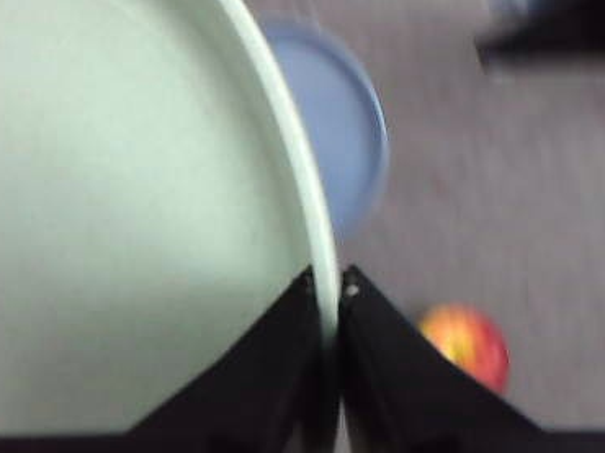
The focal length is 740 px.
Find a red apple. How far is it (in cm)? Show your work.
Location: (466, 345)
Endpoints: (430, 309), (509, 370)
Apparent size = √((509 − 430)² + (370 − 309)²) = 100 px
Physical size ≈ 7.3 cm
Distance from the camera = focal length × physical size / apparent size = 740 × 7.3 / 100 = 54.0 cm
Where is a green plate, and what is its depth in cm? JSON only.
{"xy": [26, 125], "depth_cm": 17.1}
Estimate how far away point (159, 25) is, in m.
0.157
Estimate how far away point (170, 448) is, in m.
0.057
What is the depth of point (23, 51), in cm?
17.0
